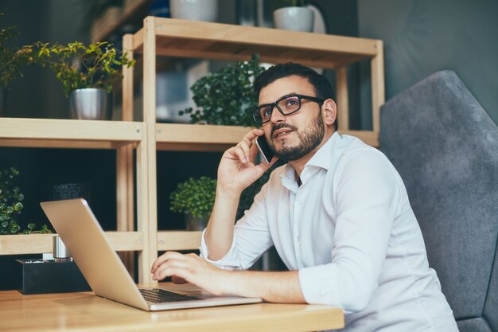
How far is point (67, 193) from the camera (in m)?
2.03
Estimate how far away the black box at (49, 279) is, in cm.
181.3
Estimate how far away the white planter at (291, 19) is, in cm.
249.4
